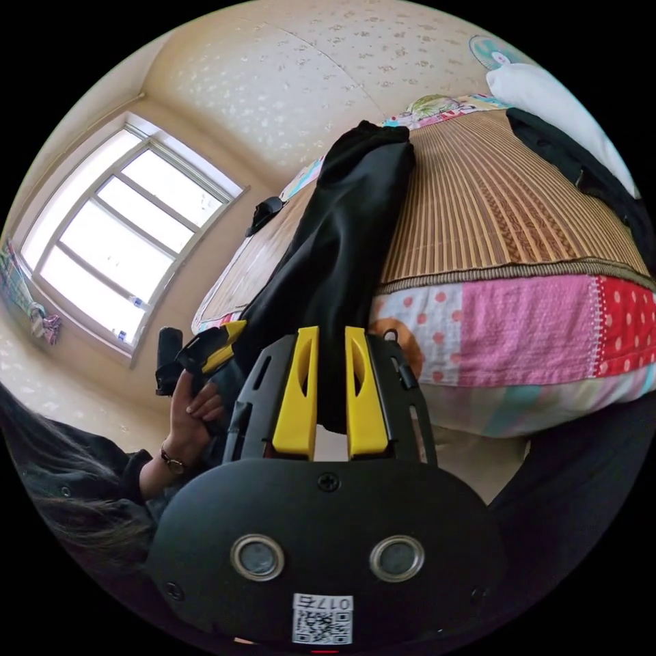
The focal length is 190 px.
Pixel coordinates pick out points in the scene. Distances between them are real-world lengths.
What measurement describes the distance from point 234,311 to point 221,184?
6.802ft

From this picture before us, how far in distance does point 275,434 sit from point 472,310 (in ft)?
0.556

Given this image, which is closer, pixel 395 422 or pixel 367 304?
pixel 395 422

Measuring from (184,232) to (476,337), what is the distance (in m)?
2.225

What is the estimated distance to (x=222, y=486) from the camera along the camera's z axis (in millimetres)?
40

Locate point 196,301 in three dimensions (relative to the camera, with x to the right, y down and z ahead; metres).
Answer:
(-1.137, -0.294, 1.410)

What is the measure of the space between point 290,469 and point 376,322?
17.1 cm

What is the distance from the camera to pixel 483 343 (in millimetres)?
128

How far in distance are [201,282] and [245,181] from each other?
1.231 m

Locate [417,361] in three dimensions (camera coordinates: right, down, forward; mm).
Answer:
(84, 25, 168)

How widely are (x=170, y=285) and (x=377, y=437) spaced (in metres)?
1.853

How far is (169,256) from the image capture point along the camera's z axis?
51.29 inches

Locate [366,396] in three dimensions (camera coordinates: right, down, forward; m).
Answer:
(0.015, 0.025, 0.075)

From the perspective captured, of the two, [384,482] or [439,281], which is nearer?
[384,482]

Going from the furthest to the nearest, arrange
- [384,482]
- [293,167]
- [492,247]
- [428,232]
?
[293,167]
[428,232]
[492,247]
[384,482]

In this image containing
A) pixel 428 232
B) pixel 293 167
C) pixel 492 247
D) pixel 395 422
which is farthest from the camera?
pixel 293 167

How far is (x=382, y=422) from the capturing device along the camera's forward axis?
6.6 cm

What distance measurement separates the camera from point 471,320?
5.33 inches

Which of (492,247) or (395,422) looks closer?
(395,422)

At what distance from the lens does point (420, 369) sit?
0.166 m

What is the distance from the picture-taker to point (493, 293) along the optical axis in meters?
0.124

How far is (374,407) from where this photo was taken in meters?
0.071

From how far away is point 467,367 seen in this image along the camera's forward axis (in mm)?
138
